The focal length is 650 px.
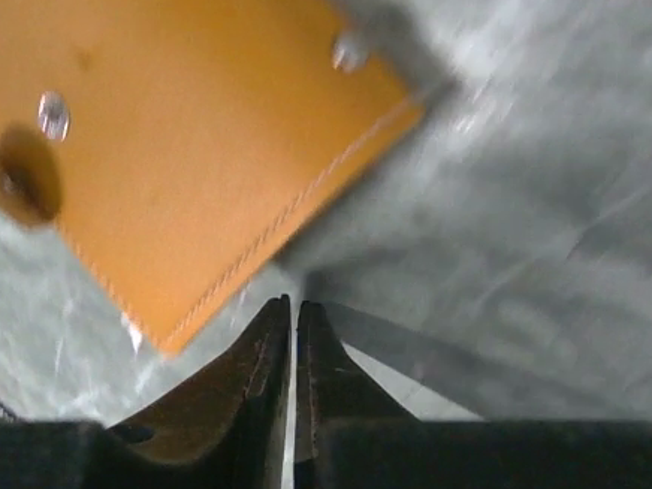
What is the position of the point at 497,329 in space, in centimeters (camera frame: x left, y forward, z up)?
(-3.3, 12.8, -1.7)

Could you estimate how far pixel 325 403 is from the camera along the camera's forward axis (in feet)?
0.28

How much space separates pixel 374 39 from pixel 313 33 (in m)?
0.01

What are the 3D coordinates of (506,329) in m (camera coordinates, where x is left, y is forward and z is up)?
(-0.035, 0.126, -0.016)

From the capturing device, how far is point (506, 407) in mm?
135

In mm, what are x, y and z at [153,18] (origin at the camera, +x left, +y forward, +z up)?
(31, 115, 41)

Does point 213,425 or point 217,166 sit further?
point 217,166

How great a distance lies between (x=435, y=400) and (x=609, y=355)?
0.04 meters

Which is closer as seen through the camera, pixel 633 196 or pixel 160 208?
pixel 633 196

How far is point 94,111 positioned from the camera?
0.426 feet

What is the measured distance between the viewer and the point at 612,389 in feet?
0.39

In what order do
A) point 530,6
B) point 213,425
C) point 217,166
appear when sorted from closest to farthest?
point 213,425 < point 530,6 < point 217,166

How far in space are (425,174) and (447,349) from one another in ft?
0.13

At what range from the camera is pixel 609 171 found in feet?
0.34

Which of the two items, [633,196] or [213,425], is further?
[633,196]

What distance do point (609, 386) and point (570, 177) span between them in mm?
41

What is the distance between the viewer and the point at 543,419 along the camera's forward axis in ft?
0.43

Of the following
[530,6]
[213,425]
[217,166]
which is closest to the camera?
[213,425]

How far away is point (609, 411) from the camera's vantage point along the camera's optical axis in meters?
0.12

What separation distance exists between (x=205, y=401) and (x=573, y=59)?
0.242 feet

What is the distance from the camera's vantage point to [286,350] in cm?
12.0

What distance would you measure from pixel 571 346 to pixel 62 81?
0.368ft

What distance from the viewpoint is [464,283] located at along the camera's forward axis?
127 millimetres
